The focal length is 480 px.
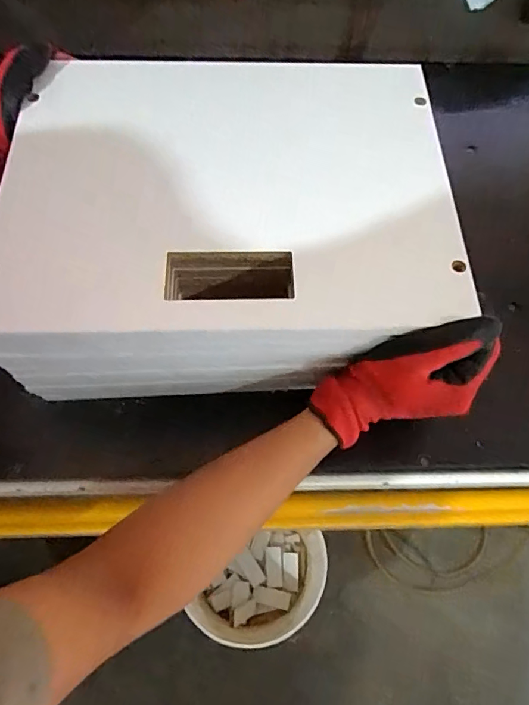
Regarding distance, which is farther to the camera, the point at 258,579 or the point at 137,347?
the point at 258,579

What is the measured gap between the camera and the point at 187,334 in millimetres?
352

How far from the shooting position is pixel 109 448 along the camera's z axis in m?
0.538

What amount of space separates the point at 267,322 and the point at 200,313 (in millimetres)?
50

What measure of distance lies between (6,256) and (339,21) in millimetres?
881

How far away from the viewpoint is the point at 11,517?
21.78 inches

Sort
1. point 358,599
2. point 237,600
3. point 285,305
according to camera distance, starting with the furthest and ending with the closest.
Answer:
point 358,599
point 237,600
point 285,305

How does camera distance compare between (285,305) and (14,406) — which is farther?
(14,406)

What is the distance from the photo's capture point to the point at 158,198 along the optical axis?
39.7 cm

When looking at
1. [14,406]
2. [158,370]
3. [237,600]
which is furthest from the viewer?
[237,600]

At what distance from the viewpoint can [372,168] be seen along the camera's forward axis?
47.8 cm

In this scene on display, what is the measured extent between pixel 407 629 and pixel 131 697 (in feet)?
2.312

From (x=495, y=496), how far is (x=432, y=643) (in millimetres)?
839

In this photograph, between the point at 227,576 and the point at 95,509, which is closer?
the point at 95,509

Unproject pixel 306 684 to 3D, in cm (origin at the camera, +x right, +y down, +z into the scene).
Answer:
(10.4, 82.5, 114.8)

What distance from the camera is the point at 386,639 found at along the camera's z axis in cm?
117.6

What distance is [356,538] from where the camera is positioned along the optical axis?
1.262 meters

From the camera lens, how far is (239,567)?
3.646 feet

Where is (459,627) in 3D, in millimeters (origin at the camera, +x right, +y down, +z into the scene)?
(498, 706, 1180)

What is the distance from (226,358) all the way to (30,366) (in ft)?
0.523

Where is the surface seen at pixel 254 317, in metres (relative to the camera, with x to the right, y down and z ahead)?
(-0.007, -0.026, 0.353)

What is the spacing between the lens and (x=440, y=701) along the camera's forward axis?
1.094 meters

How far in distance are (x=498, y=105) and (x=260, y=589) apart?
1.037m
